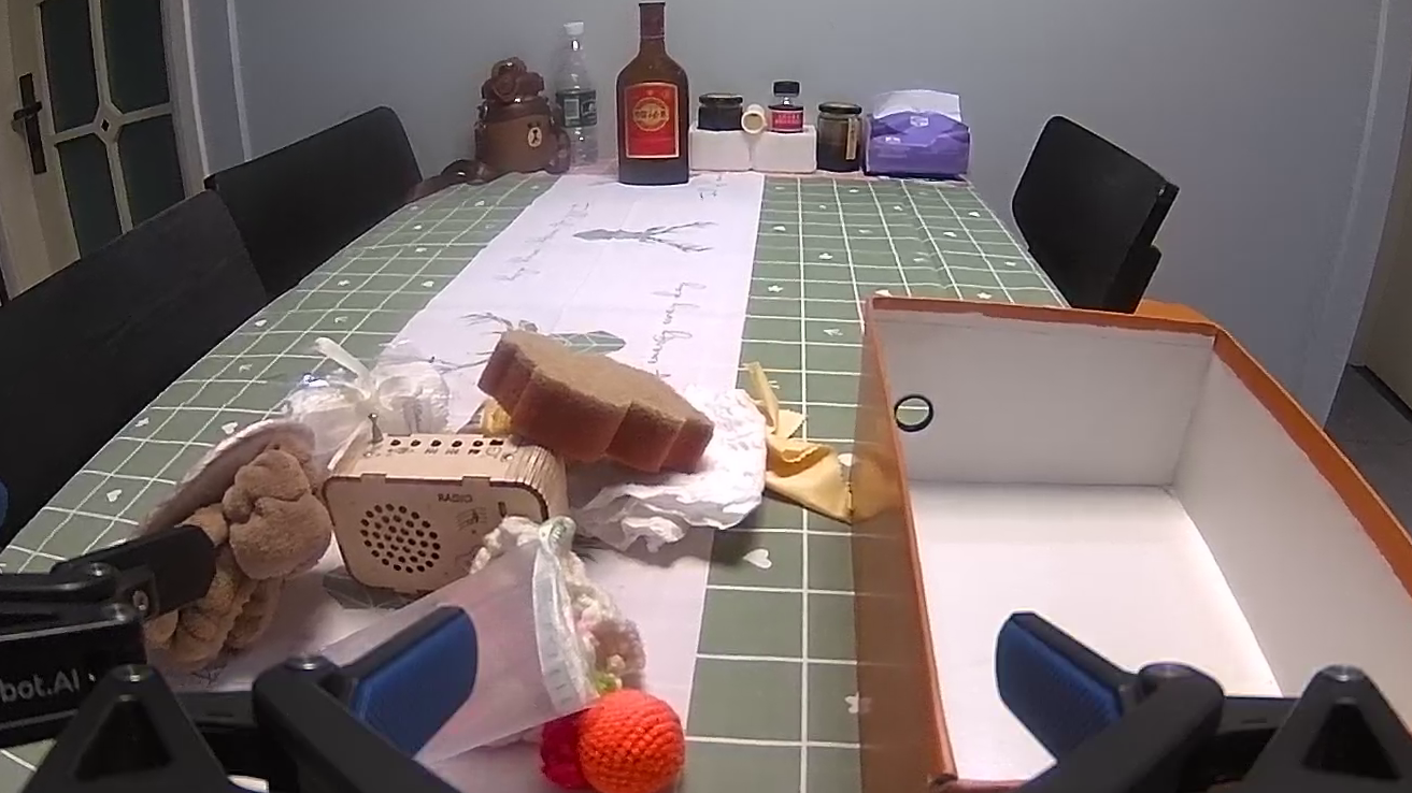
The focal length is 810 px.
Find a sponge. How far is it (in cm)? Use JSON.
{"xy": [589, 404], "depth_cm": 37.0}
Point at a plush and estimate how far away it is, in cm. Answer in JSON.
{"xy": [246, 553], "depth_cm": 30.3}
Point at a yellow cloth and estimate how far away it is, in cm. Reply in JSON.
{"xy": [806, 460], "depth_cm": 47.0}
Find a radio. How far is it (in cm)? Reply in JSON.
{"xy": [440, 509], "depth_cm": 35.3}
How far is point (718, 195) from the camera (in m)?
1.025
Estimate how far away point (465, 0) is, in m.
1.093
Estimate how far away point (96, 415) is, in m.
0.504
